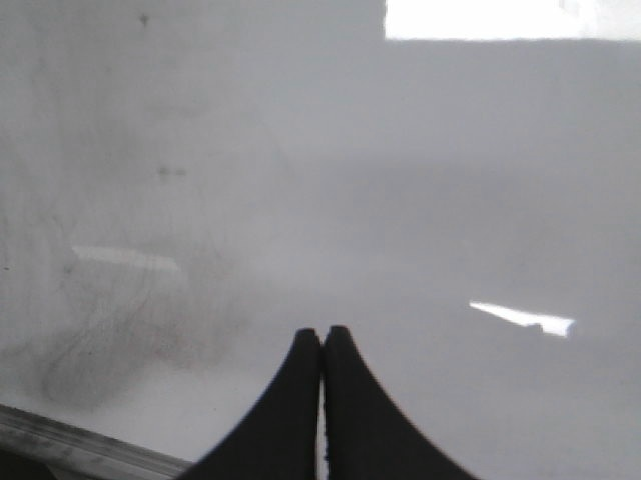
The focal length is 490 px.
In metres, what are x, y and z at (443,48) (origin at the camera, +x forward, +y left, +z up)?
(0.220, -0.053, 0.081)

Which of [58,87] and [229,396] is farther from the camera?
[58,87]

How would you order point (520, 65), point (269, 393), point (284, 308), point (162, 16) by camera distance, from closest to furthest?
1. point (269, 393)
2. point (520, 65)
3. point (284, 308)
4. point (162, 16)

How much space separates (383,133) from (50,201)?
0.185 meters

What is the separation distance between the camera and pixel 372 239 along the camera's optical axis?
8.92 inches

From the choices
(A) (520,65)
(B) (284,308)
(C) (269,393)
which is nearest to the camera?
(C) (269,393)

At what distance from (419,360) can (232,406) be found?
0.095 m

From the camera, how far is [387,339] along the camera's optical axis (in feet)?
0.738

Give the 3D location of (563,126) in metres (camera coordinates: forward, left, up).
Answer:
(0.206, -0.099, 0.043)

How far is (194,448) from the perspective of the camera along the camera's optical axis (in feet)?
0.794

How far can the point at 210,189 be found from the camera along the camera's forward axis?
0.247m

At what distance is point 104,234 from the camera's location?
0.859 feet

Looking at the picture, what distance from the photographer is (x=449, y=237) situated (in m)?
0.217

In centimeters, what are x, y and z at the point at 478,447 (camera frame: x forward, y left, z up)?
(21.5, -6.7, -9.5)

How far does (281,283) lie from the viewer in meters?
0.237

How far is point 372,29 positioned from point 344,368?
0.182 metres

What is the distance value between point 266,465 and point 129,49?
0.253 meters

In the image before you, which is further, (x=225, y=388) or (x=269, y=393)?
(x=225, y=388)

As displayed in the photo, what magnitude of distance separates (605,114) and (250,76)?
0.522ft

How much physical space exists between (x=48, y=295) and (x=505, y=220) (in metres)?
0.238

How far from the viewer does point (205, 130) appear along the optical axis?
24.8 cm

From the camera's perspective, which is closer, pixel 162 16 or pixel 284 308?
pixel 284 308

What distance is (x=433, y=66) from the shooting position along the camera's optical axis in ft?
0.724
